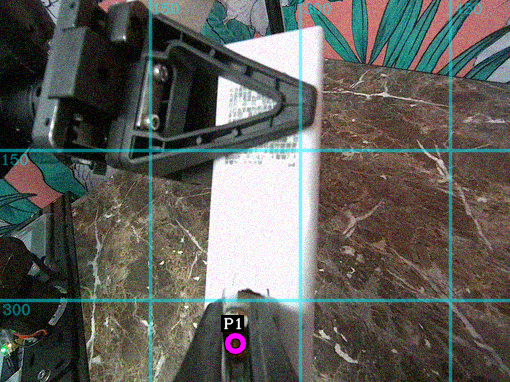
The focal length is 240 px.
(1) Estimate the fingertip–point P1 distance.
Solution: Close to 0.7 inches.
